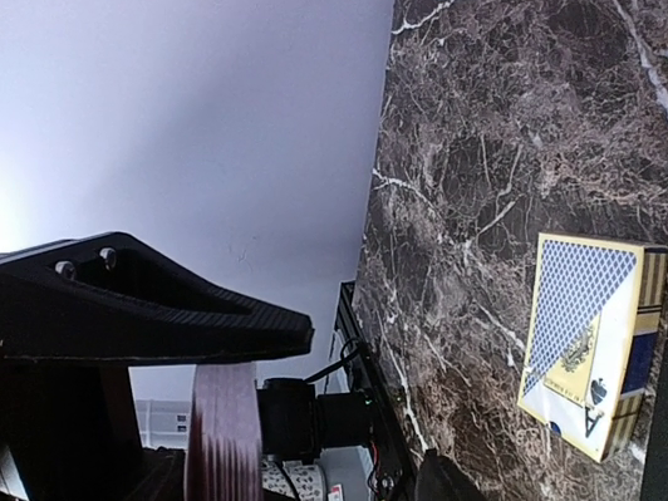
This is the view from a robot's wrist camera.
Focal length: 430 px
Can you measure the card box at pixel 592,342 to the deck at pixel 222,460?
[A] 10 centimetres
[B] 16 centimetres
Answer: B
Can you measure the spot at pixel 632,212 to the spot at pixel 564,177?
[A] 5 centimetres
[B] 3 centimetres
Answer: A
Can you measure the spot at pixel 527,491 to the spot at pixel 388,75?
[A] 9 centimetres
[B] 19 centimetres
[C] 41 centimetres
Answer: C
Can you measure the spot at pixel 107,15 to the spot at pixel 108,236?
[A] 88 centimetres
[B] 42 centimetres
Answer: B
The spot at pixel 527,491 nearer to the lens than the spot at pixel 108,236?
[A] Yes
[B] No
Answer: B
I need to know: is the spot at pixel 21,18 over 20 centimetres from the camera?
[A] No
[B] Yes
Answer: B
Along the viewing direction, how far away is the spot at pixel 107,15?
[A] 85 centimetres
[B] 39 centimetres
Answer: B
